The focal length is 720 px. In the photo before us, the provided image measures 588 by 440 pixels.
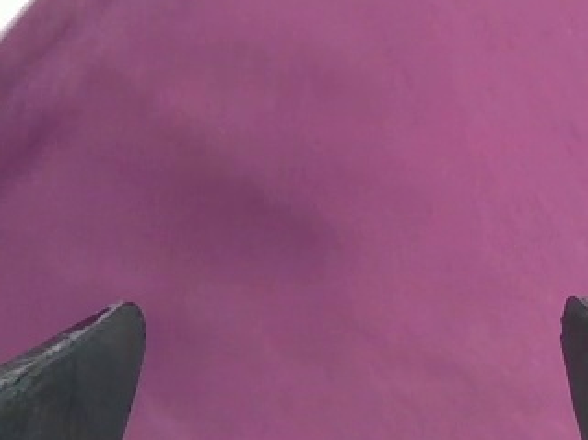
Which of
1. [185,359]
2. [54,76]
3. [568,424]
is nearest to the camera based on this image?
[54,76]

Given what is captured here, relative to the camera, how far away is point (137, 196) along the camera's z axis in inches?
8.62

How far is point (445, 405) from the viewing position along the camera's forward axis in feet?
0.816

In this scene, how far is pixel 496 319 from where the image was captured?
0.246 metres

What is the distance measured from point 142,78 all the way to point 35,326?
0.079 m

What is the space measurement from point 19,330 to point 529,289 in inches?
6.45

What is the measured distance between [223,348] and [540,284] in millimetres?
111

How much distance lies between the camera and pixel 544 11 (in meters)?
0.230

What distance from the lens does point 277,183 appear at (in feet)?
0.734

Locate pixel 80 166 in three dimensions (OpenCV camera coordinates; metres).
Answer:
(-0.060, -0.016, 0.216)

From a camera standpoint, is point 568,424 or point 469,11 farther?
point 568,424

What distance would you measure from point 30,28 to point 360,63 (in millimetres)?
94

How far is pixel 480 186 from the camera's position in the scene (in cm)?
23.6

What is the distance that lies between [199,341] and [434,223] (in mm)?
84

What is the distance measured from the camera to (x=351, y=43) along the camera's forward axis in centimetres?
21.9

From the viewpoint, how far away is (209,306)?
0.752 feet

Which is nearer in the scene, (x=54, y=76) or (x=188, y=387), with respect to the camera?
(x=54, y=76)

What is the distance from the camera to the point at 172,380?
23.1 cm

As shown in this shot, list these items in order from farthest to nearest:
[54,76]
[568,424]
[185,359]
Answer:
[568,424] > [185,359] > [54,76]

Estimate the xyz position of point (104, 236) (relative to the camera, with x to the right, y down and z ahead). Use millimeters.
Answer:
(-55, 5, 220)

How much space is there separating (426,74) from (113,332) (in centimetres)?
13.4

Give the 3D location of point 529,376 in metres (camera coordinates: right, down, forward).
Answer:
(0.085, 0.057, 0.252)
